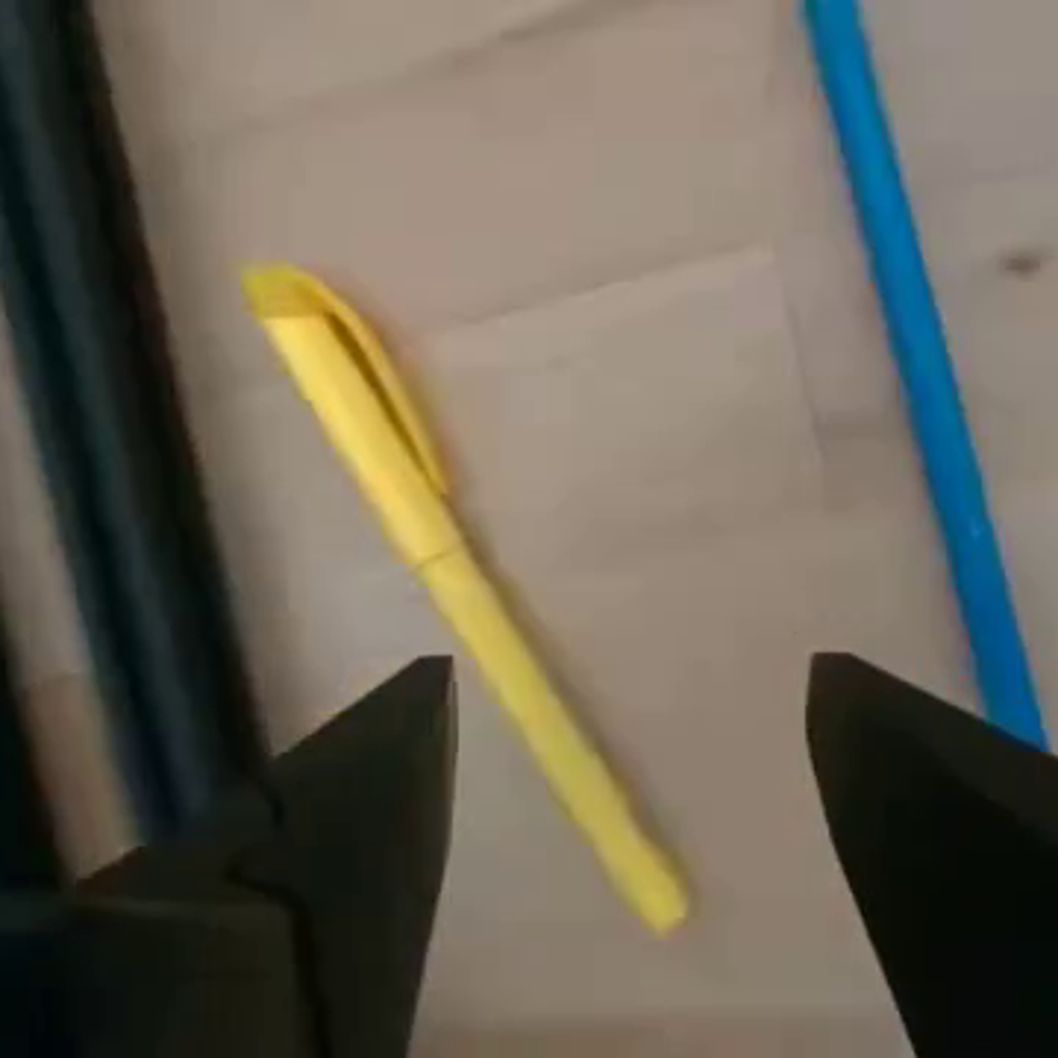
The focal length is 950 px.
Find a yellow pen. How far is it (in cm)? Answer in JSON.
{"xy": [459, 603], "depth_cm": 16.2}
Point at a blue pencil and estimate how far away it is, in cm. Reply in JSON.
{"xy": [915, 383], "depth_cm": 14.5}
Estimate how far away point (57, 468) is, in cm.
16.4
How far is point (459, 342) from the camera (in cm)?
16.4
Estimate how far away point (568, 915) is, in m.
0.170
